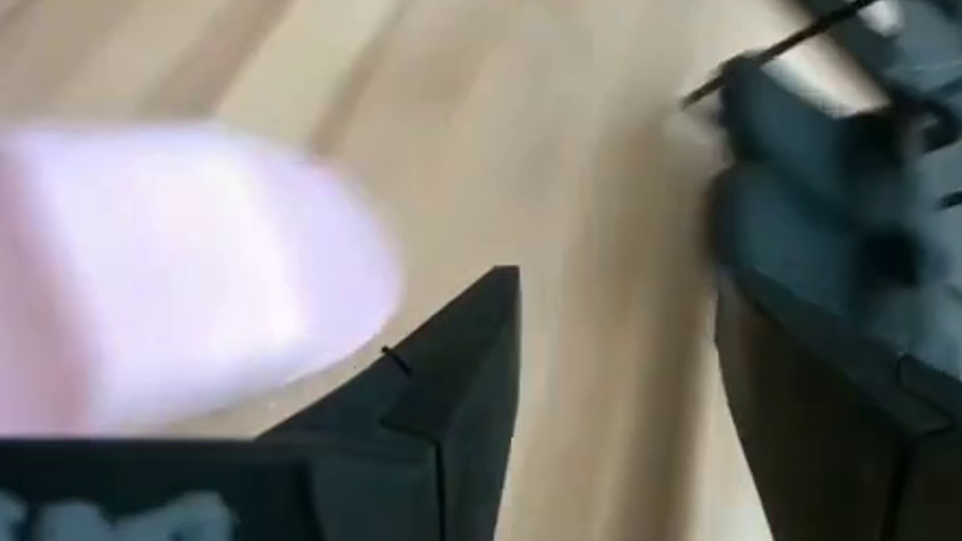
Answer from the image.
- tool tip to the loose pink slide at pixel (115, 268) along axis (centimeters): 7.4
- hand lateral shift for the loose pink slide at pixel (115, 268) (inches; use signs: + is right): -5.1
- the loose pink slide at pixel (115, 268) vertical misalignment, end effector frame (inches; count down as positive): 1.4
